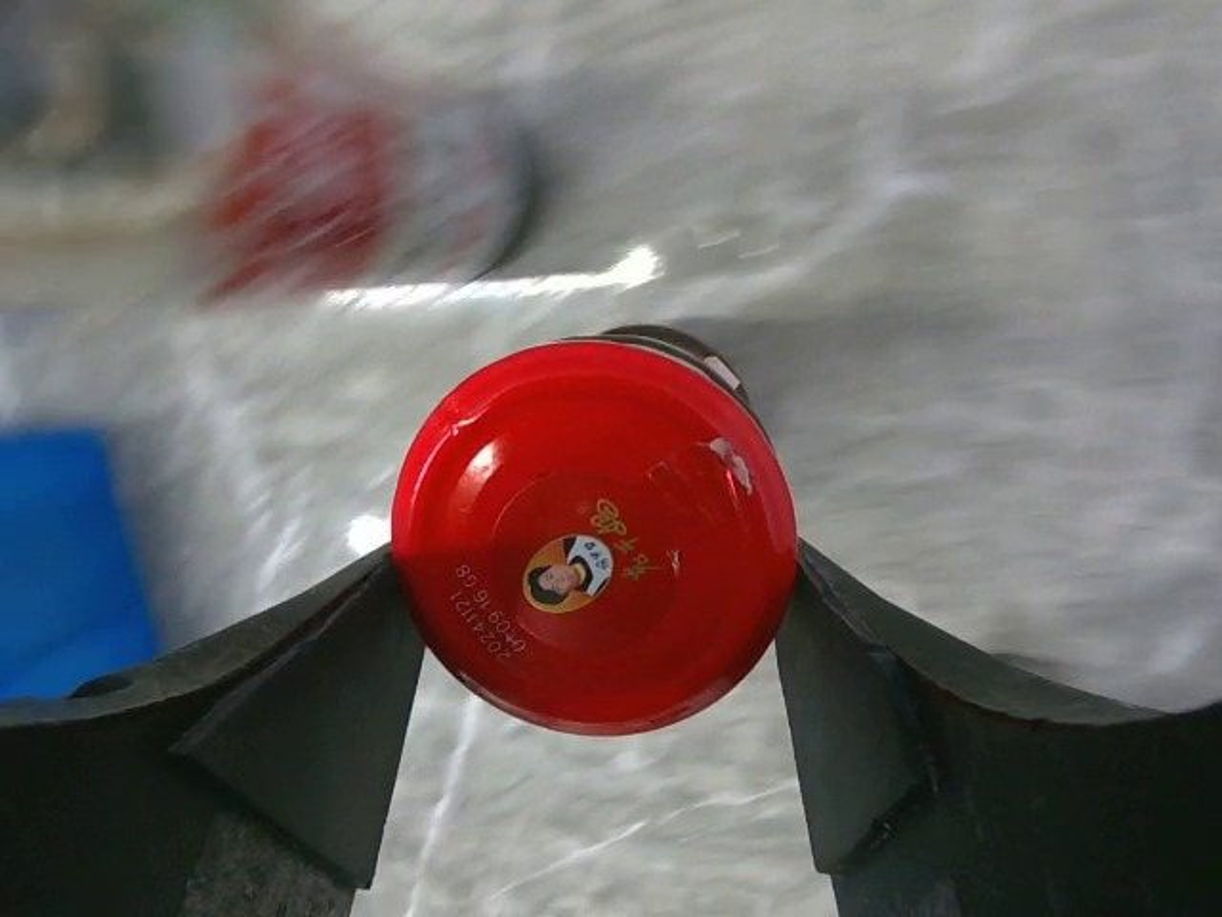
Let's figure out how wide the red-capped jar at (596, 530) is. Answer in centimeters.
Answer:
My estimate is 6.5 centimetres.
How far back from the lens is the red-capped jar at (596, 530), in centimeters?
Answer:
Around 12.0 centimetres.
